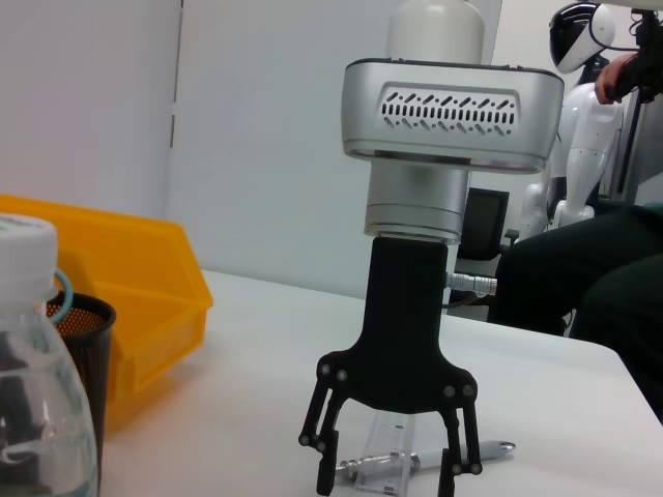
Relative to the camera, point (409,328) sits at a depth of 30.8 centimeters.
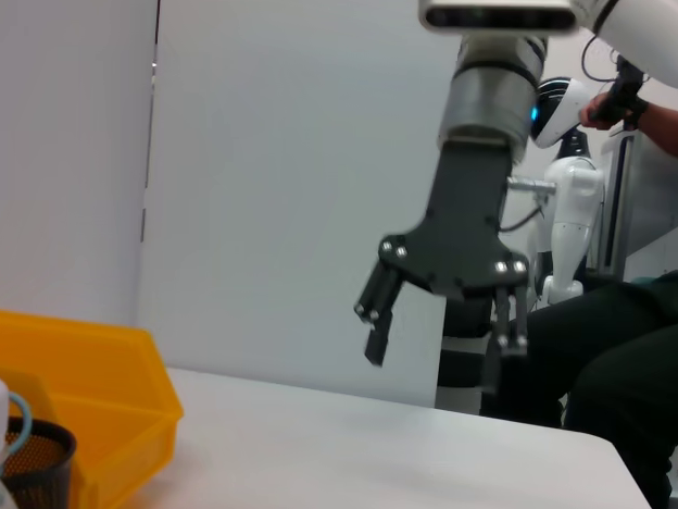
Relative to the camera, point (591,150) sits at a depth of 242.4 centimeters.
